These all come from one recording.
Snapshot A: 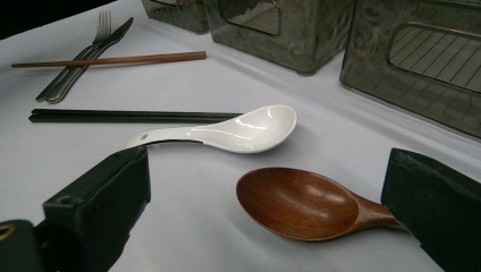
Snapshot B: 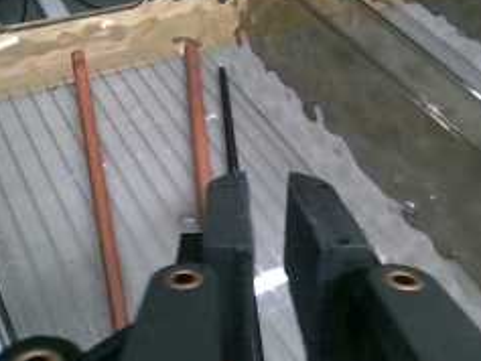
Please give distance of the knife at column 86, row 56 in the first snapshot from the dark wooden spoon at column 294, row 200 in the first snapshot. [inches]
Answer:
13.3
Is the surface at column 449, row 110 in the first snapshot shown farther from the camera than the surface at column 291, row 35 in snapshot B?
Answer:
No
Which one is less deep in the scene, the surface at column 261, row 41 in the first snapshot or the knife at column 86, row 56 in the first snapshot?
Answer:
surface at column 261, row 41 in the first snapshot
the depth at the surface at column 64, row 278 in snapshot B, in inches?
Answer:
7.0
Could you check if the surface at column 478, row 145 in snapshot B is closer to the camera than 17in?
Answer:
Yes
